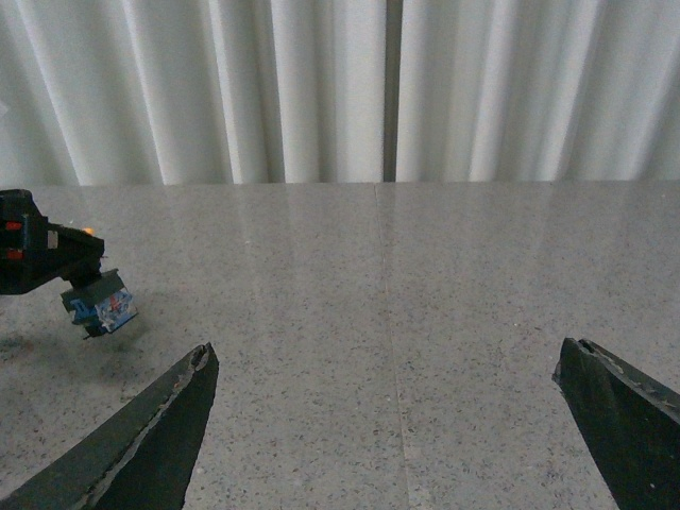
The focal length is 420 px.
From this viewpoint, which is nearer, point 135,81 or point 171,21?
point 171,21

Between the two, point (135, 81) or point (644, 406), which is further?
point (135, 81)

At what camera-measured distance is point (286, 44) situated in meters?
0.573

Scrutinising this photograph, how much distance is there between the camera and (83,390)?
0.297 metres

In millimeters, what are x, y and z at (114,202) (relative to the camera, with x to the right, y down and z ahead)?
(-318, -81, 591)

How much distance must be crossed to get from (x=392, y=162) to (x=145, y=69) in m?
0.381

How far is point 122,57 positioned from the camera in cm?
60.3

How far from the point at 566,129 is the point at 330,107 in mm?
356

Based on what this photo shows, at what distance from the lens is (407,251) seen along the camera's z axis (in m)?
0.467

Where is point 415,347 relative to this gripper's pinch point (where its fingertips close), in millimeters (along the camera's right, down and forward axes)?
(52, 47, 233)

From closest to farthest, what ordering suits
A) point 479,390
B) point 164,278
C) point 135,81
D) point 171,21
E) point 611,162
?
point 479,390 < point 164,278 < point 171,21 < point 135,81 < point 611,162

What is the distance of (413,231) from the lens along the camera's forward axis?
50.8 cm

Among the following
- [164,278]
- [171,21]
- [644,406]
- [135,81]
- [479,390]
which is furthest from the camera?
[135,81]

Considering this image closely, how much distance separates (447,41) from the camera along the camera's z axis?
1.931ft

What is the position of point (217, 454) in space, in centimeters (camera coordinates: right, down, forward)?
(-7.4, 11.7, 25.4)

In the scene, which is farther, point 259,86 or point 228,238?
point 259,86

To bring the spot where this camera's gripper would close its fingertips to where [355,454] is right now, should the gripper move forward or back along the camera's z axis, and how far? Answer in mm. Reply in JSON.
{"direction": "forward", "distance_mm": 153}

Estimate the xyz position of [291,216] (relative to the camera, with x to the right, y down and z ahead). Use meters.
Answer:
(-0.063, -0.057, 0.547)

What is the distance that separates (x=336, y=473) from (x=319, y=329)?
0.423 feet

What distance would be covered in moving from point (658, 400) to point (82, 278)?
0.335 m

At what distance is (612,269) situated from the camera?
0.432 metres

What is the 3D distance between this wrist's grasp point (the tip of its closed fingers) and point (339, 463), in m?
0.177

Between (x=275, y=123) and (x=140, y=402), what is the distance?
62.1 centimetres

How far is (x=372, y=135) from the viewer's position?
639 mm

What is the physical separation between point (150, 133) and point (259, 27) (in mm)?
236

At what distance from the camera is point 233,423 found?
27.3cm

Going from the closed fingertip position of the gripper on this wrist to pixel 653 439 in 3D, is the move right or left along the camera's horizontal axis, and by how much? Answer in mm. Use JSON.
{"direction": "right", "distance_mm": 47}
